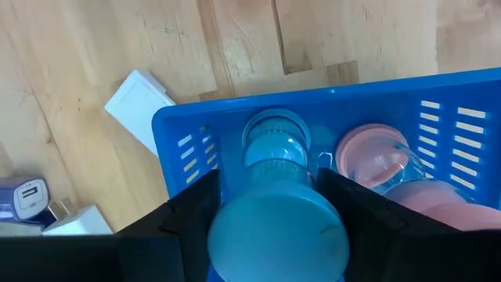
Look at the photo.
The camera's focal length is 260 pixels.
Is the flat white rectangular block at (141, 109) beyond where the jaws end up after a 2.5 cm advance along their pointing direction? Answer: yes
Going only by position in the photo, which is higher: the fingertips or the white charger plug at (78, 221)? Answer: the fingertips
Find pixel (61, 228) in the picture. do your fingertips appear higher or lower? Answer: higher
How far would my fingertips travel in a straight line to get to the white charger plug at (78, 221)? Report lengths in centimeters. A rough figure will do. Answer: 16 cm
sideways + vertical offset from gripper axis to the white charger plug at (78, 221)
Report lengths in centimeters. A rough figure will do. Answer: left by 14 cm; down by 7 cm
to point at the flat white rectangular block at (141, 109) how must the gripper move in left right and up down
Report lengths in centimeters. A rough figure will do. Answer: left by 8 cm; up by 2 cm
